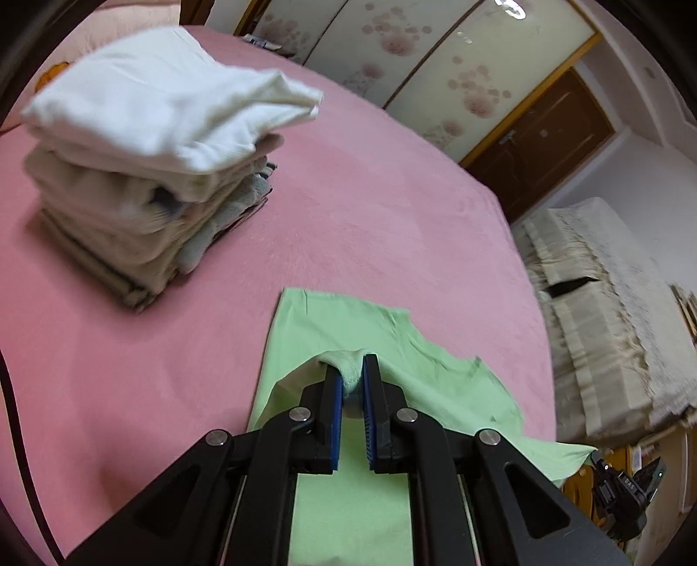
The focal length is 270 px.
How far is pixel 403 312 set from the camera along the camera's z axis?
389 mm

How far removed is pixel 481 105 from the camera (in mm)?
1334

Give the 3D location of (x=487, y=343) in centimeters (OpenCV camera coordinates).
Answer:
(27.8, 9.7, 47.8)

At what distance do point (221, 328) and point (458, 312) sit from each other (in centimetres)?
40.2

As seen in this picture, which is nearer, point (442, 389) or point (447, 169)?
point (442, 389)

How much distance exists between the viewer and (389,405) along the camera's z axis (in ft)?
0.27

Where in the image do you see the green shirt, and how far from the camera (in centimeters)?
(331, 340), 29.8 centimeters

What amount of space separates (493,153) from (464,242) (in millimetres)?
2142

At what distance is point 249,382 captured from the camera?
9.34 inches

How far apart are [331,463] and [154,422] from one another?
0.683 ft

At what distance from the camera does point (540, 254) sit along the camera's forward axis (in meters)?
1.30

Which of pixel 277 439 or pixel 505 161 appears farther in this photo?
pixel 505 161

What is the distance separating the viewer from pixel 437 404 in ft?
0.50

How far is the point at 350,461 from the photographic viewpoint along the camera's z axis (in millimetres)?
239

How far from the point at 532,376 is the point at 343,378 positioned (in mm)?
639

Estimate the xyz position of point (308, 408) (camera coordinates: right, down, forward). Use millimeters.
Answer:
(-13, 37, 81)

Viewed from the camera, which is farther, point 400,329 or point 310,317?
point 400,329

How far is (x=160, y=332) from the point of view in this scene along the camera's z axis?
0.692 ft
